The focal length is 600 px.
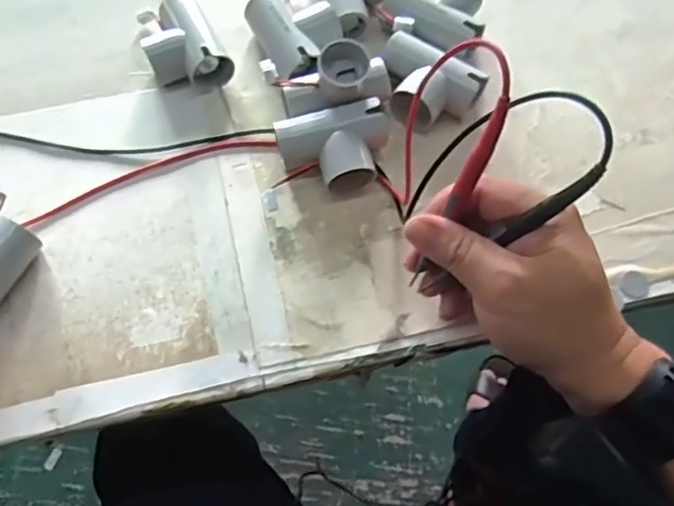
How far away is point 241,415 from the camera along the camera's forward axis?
42.22 inches

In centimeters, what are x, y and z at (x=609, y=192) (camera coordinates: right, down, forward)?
(18.9, -4.2, 43.0)

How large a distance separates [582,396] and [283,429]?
818 mm

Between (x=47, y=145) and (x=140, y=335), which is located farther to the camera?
(x=47, y=145)

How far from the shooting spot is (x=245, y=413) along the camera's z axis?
106.4 centimetres

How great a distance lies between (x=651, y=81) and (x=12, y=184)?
1.568 ft

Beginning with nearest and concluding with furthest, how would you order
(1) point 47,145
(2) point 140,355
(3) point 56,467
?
1. (2) point 140,355
2. (1) point 47,145
3. (3) point 56,467

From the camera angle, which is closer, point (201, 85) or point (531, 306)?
point (531, 306)

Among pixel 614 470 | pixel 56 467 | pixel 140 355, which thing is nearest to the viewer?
pixel 614 470

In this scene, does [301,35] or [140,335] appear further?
[301,35]

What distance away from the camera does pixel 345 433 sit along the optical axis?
3.526 feet

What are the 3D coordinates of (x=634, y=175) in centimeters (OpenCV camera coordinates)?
(20.8, -5.5, 43.7)

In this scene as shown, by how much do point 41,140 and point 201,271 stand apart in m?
0.165

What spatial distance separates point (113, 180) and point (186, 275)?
0.316 feet

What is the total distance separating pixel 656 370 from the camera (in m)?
0.313

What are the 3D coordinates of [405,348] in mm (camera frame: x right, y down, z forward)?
(42, 60, 381)

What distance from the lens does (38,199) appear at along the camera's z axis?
16.35 inches

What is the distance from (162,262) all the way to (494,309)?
21.5 cm

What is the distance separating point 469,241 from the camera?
326 millimetres

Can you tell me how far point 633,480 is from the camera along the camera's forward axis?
31.2 cm

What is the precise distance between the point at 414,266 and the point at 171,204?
17.3cm

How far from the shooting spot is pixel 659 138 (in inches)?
17.64

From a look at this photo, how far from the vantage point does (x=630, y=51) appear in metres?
0.478
